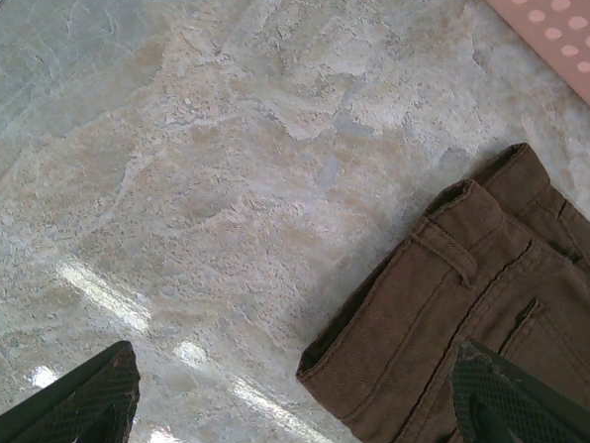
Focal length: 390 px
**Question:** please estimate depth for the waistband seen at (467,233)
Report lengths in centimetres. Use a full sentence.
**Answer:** The waistband seen at (467,233) has a depth from the camera of 21.5 centimetres.

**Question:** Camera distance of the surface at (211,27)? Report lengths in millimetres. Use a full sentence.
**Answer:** The distance between the lens and the surface at (211,27) is 205 millimetres.

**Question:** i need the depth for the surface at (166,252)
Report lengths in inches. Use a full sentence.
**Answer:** From where the picture was taken, the surface at (166,252) is about 8.1 inches away.

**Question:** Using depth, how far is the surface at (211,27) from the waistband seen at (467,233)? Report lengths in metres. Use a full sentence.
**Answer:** Measured in 3D, the distance from the surface at (211,27) to the waistband seen at (467,233) is 0.178 metres.

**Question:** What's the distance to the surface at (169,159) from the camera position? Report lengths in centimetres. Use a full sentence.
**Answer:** Relative to the camera, the surface at (169,159) sits at a depth of 20.4 centimetres.

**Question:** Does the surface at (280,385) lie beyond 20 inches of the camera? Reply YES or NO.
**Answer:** NO

